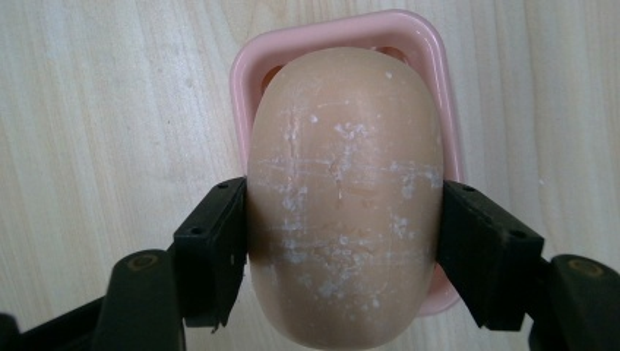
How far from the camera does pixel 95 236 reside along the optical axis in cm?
16.4

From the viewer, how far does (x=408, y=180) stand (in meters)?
0.08

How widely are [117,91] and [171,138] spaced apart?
0.04 meters

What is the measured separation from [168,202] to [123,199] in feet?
0.08

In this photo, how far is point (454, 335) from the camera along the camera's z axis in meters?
0.16

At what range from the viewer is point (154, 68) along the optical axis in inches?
6.12

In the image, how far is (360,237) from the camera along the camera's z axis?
7.7 centimetres

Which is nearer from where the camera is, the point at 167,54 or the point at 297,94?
the point at 297,94

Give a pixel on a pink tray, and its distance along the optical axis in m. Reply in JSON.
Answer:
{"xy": [432, 44], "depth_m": 0.118}

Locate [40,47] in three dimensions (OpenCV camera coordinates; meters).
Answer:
(-0.134, -0.064, 0.157)

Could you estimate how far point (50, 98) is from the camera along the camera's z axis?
0.16 metres

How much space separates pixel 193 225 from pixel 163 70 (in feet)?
0.38

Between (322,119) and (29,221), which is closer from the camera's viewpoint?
(322,119)

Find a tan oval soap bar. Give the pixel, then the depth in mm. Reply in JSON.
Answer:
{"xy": [344, 198], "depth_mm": 76}

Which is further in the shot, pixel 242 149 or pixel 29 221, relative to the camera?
pixel 29 221

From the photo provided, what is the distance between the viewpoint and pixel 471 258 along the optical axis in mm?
77

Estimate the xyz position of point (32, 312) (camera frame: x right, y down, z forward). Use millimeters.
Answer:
(-148, 73, 169)

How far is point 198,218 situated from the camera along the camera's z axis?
0.241 feet

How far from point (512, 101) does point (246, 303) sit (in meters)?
0.17
